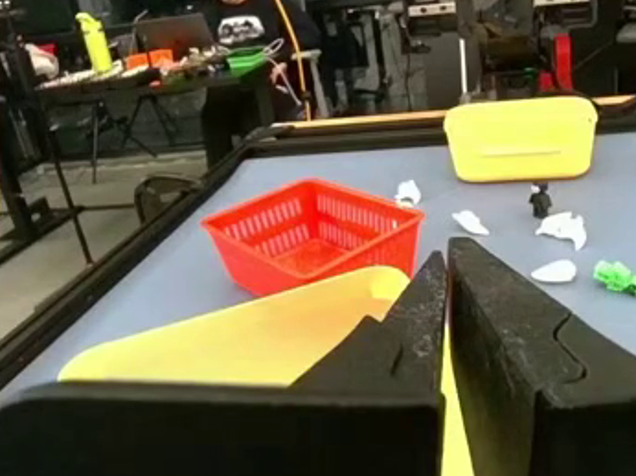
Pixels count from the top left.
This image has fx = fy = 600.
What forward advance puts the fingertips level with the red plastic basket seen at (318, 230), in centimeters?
39.3 centimeters

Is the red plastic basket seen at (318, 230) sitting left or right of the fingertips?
left

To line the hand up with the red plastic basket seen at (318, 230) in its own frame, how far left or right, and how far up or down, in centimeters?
left by 6.2 centimeters; down by 18.7 centimeters

